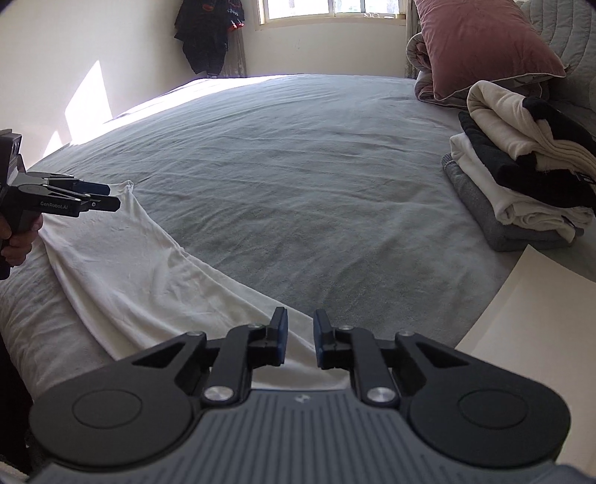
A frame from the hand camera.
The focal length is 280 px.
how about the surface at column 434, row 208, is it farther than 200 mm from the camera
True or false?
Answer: true
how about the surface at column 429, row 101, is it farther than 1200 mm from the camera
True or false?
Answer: false
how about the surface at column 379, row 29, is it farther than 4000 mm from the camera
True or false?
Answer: false
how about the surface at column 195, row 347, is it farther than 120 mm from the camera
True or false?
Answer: false
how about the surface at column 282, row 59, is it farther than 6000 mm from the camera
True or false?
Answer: false
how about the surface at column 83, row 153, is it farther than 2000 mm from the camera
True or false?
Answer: false
